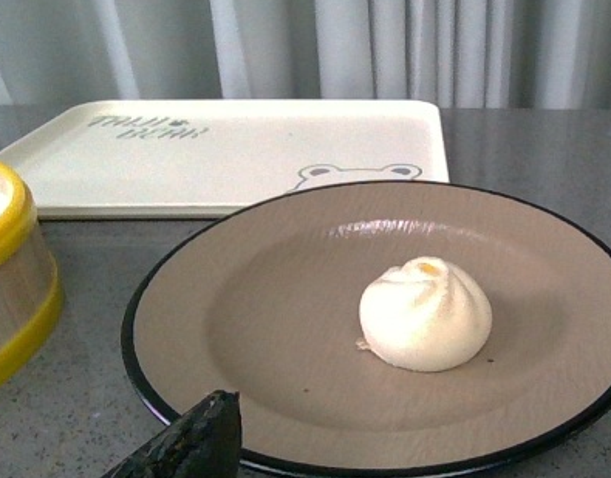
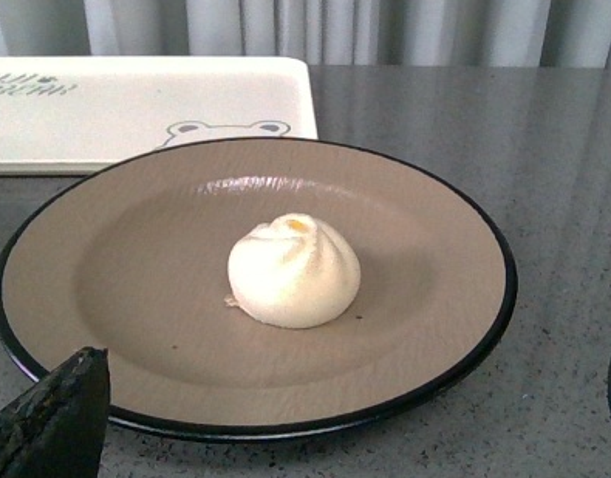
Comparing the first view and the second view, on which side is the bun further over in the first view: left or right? Right.
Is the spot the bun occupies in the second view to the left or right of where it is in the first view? Left.
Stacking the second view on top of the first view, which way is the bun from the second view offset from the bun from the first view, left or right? Left.
